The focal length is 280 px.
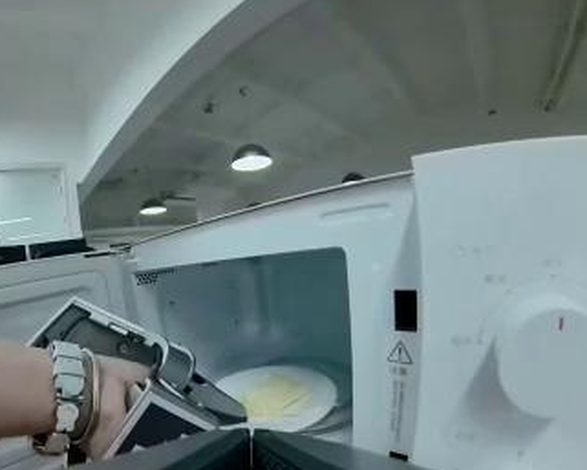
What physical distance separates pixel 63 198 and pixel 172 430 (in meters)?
3.50

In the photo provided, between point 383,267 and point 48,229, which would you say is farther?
point 48,229

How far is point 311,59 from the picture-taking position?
3066 millimetres

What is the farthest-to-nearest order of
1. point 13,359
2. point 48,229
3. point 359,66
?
point 359,66, point 48,229, point 13,359

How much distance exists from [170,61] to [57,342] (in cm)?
188.9

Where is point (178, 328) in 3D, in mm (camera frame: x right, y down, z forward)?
(-168, 132, 362)

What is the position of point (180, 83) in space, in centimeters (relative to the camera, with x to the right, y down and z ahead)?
(-68.8, -100.5, 165.4)

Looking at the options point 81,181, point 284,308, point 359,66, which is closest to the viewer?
point 284,308

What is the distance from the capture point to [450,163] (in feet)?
0.33

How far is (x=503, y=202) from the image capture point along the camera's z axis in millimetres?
89

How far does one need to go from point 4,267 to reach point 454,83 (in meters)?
4.67

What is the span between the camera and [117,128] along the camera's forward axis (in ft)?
6.56

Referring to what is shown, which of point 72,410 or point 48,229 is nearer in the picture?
point 72,410

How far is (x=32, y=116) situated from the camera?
2222 mm

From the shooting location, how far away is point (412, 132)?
4816 mm

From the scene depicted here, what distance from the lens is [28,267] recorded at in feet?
0.71

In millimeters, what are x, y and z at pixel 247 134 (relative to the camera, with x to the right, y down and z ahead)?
(-705, -1643, 4470)

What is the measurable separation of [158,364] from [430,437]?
0.16m

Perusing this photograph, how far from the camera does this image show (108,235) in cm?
435.8

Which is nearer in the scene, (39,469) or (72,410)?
(72,410)

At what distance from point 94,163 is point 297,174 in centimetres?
421.3

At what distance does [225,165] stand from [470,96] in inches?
165.65

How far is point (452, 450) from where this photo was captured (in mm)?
91
